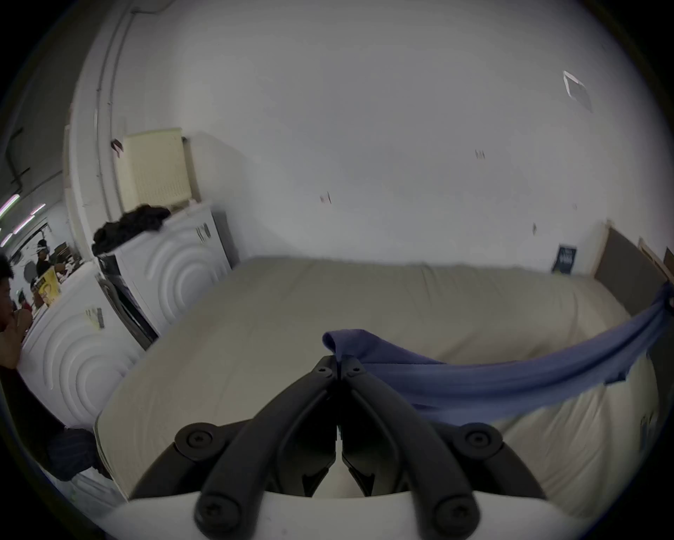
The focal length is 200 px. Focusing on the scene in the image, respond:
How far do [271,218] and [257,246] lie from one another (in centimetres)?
21.5

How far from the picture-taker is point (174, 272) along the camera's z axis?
27.54 inches

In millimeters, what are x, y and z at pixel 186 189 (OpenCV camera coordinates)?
(-884, -478, 892)

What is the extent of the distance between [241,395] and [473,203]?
0.999 metres

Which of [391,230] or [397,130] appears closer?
[397,130]

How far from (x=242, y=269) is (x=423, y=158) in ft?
2.827

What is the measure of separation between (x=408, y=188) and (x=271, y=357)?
751 millimetres

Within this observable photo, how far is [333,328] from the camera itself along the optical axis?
0.473 metres

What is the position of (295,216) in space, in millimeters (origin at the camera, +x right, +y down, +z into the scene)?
(-202, -263, 922)

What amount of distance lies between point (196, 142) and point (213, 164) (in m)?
0.199

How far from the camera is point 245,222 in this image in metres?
1.010

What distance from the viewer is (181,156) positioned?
0.807m

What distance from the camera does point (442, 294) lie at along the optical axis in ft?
1.719

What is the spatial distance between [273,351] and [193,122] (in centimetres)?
123.4

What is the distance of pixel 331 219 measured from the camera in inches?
34.90

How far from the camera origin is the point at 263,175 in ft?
2.744

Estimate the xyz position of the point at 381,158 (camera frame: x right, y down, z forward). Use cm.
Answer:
(17.1, -44.0, 69.2)

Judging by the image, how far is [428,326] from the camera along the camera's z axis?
0.438 meters

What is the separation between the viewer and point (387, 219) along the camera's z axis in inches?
32.30

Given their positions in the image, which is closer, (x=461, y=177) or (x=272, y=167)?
(x=461, y=177)

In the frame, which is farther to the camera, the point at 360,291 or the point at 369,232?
the point at 369,232
